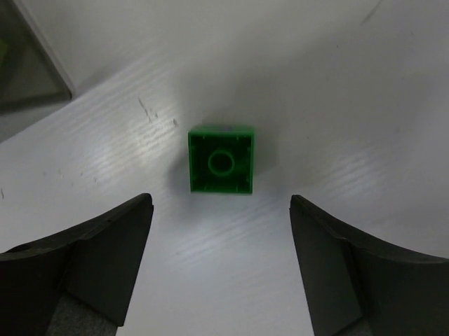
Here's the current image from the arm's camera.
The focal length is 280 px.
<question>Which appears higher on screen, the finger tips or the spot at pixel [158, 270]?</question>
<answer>The finger tips</answer>
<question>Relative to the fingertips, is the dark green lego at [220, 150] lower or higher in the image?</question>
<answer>Higher</answer>
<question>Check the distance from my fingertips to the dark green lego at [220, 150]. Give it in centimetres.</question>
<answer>About 3.1 centimeters</answer>
